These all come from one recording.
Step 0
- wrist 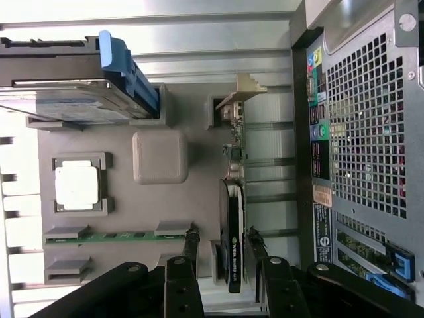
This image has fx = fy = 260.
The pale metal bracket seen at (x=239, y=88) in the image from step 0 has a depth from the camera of 16 centimeters.
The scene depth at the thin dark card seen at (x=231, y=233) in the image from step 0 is 21 centimeters.
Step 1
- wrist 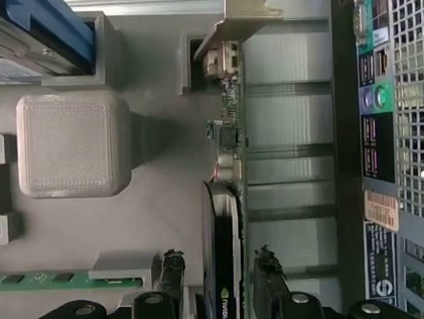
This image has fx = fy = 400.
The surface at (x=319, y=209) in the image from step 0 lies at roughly 27 centimeters from the camera.
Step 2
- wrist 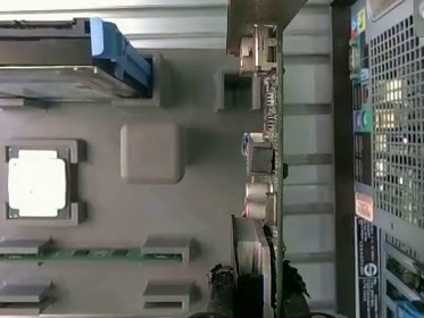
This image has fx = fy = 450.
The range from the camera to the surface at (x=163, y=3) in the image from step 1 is 24 centimeters.
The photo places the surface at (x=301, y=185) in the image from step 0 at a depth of 27 centimeters.
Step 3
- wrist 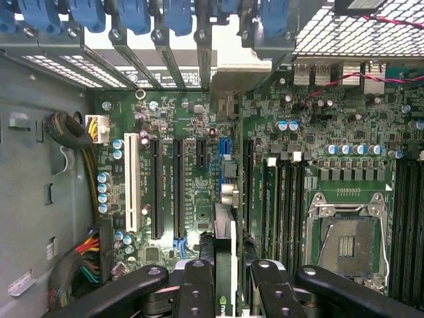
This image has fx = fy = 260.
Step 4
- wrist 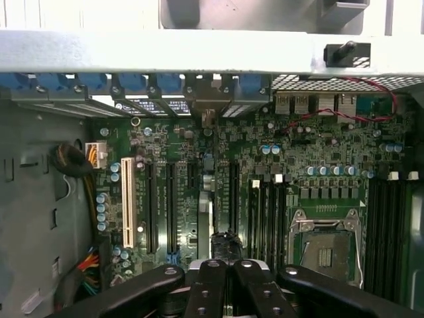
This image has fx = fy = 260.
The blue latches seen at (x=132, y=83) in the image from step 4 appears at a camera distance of 13 centimeters.
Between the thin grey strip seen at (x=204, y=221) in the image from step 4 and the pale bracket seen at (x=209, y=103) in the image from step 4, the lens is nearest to the pale bracket.
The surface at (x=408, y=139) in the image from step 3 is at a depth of 24 centimeters.
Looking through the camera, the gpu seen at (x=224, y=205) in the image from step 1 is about 17 centimeters away.
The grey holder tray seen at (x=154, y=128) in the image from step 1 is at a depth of 24 centimeters.
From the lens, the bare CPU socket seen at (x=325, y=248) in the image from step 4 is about 27 centimeters away.
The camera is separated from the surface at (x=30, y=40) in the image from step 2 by 20 centimeters.
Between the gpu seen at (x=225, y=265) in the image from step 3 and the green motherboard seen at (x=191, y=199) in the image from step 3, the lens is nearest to the gpu.
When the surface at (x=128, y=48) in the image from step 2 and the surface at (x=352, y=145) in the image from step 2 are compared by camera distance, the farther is the surface at (x=352, y=145) in the image from step 2.
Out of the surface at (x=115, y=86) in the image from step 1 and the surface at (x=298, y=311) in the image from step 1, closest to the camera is the surface at (x=298, y=311) in the image from step 1.
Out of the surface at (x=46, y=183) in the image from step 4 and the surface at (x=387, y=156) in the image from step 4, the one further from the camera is the surface at (x=387, y=156) in the image from step 4.
